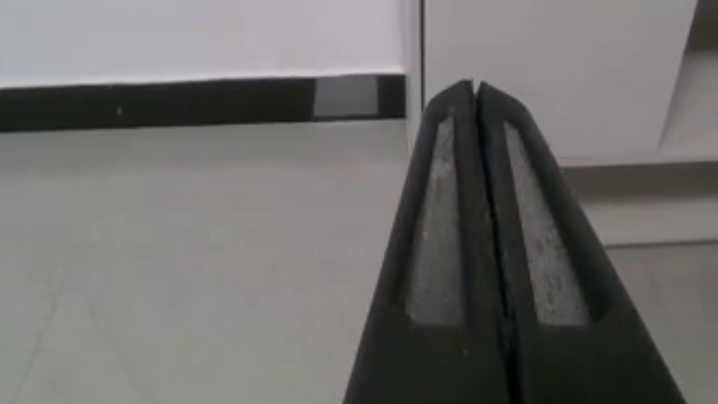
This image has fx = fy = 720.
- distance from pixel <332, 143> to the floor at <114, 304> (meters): 0.31
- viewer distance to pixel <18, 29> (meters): 0.84
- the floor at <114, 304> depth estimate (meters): 0.75
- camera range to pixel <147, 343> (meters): 0.72
